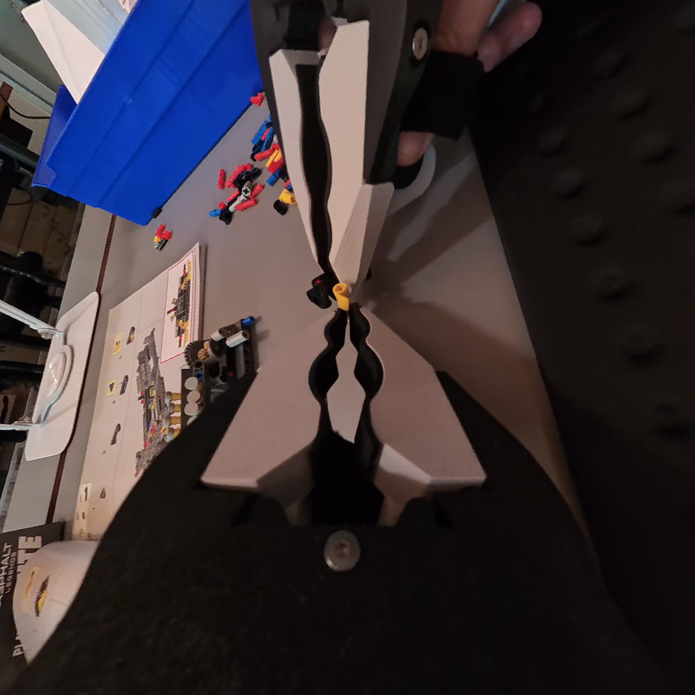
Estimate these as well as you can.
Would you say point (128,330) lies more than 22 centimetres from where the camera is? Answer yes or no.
yes
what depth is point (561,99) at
11.9 centimetres
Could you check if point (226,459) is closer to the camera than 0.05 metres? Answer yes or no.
no
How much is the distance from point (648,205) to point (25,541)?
51.1 centimetres
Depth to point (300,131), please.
12.2 centimetres
